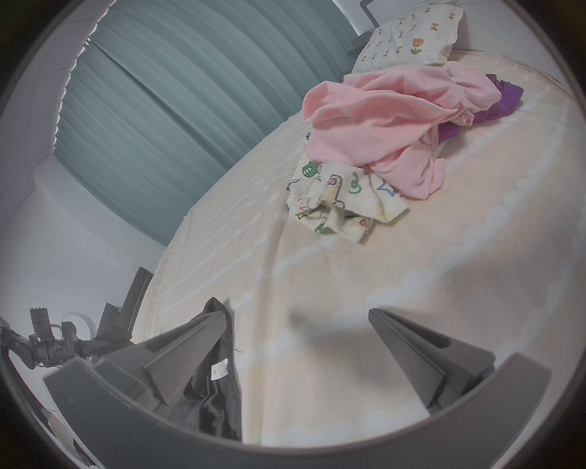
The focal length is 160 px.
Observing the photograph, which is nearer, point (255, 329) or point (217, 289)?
point (255, 329)

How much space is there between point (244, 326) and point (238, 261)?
0.110 metres

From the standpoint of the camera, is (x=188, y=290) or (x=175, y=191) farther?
(x=175, y=191)

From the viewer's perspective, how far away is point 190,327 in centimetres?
6.0

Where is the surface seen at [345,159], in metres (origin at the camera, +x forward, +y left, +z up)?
(0.145, -0.054, 0.075)

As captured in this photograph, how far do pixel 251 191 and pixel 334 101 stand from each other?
312mm

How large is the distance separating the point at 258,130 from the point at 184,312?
1376 millimetres

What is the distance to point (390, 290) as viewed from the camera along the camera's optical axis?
0.323 ft

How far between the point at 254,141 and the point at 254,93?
40.4cm

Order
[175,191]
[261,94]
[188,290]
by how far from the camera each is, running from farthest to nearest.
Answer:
[175,191]
[261,94]
[188,290]

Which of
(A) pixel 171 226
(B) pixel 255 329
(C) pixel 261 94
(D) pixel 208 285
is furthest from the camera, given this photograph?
(A) pixel 171 226

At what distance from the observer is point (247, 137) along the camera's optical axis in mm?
1198

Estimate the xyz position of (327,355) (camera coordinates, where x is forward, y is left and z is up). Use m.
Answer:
(0.096, -0.025, -0.087)

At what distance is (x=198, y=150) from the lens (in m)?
1.211

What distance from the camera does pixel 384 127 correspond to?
0.105 meters

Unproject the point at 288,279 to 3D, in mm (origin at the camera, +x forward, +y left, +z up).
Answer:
(157, 4, -45)

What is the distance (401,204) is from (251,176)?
1.570 feet

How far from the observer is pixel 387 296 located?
0.098 meters

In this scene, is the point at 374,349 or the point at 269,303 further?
the point at 269,303

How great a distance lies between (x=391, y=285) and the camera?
0.100 metres

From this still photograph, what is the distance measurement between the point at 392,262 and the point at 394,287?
0.066 ft

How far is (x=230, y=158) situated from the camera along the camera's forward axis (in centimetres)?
131.5

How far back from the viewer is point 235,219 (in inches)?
14.27
